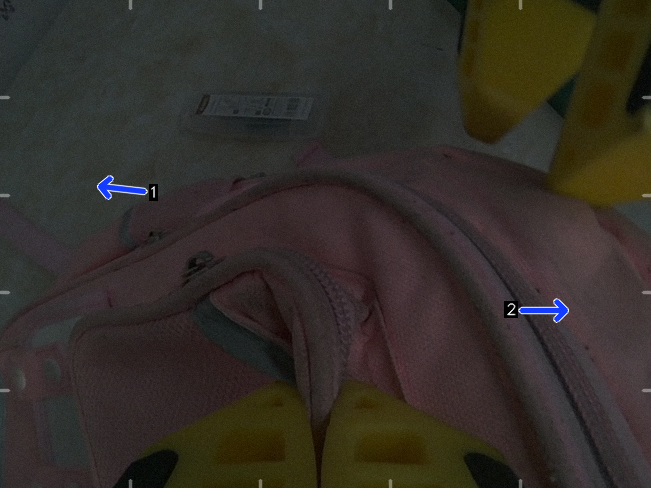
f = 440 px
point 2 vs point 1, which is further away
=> Point 1
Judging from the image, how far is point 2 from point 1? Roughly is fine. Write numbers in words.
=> Four hundred twenty-two millimetres
